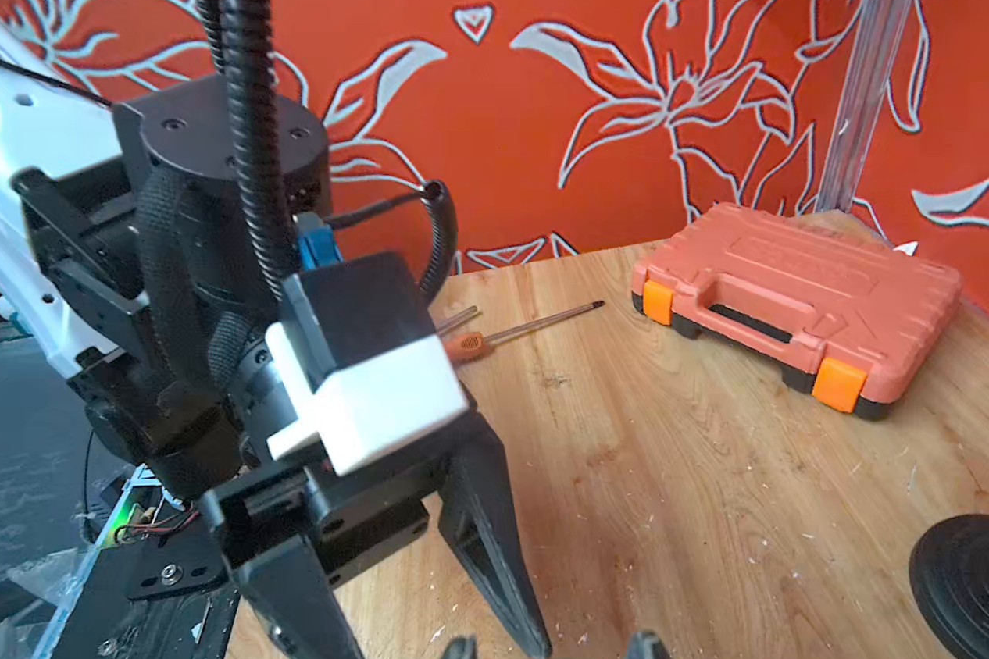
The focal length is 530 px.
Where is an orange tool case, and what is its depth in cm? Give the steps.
Position in the image: (838, 305)
Edges: (650, 254), (930, 351)
Span in the image = √((930 − 650)² + (351 − 254)²) = 296 px
Real span ≈ 26.8 cm
Distance = focal length × real span / span in the image = 530 × 26.8 / 296 = 48.0 cm
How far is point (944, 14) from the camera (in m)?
0.571
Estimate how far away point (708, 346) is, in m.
0.543
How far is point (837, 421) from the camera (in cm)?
45.7
